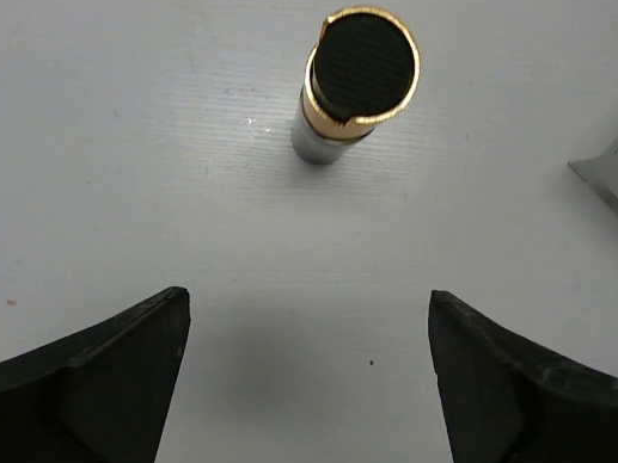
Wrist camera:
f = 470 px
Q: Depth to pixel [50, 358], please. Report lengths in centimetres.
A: 8.9 centimetres.
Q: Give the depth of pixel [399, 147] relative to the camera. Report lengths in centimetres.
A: 35.2 centimetres.
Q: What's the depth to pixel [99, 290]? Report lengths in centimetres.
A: 34.1 centimetres.
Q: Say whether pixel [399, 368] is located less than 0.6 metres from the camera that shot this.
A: Yes.
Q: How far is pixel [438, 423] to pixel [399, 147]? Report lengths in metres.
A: 0.217 metres.
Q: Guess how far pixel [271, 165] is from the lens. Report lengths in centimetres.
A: 34.6 centimetres.
